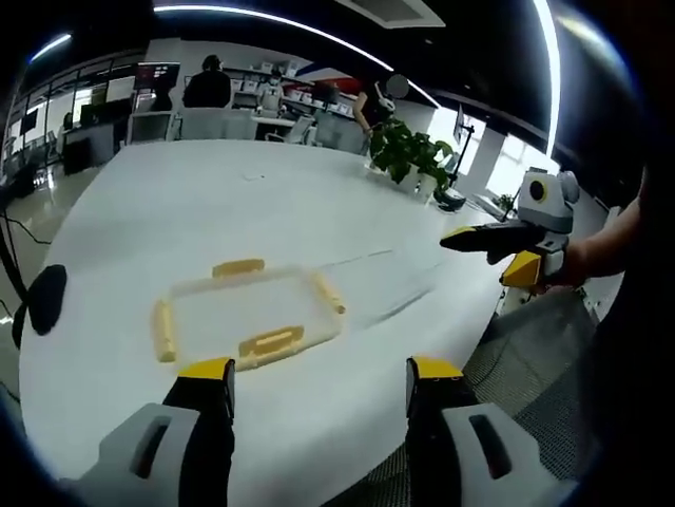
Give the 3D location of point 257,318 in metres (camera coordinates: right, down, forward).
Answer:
(-0.075, 0.064, 0.217)

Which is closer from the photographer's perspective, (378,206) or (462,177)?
(378,206)

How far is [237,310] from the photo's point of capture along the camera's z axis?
0.710 ft

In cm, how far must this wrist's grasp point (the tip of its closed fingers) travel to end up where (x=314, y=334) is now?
10.3

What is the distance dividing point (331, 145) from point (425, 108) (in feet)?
15.32

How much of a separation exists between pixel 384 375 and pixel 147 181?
2.030ft

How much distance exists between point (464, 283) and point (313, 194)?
404 mm

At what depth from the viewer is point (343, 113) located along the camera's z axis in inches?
171.34

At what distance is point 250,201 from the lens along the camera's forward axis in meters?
0.42

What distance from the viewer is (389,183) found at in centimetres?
91.9

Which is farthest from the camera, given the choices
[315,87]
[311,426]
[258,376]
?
[315,87]

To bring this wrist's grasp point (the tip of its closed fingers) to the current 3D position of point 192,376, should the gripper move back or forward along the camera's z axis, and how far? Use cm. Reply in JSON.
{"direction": "back", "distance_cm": 5.1}

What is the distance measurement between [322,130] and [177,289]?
2467 millimetres

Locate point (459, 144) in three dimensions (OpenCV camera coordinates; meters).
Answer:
(1.476, -1.280, 2.023)

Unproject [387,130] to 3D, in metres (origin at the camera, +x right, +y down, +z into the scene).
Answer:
(0.222, -0.489, 0.757)

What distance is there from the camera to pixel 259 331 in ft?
0.68

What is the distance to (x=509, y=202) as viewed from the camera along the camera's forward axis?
3.09 metres

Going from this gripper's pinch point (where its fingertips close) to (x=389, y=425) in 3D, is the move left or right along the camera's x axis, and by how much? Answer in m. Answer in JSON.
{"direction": "right", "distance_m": 0.057}

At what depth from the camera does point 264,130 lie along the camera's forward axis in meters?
2.80

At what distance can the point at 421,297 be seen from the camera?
32.6 centimetres

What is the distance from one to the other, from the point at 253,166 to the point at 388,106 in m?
1.58

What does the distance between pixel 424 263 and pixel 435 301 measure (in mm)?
108

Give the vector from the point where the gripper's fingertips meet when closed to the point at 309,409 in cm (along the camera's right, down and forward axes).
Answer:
(-1.5, 7.8, 3.2)

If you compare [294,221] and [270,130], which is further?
[270,130]

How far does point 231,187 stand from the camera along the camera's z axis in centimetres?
45.4

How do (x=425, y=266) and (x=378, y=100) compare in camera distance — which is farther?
(x=378, y=100)

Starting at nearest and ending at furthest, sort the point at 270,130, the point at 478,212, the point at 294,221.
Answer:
the point at 294,221, the point at 478,212, the point at 270,130
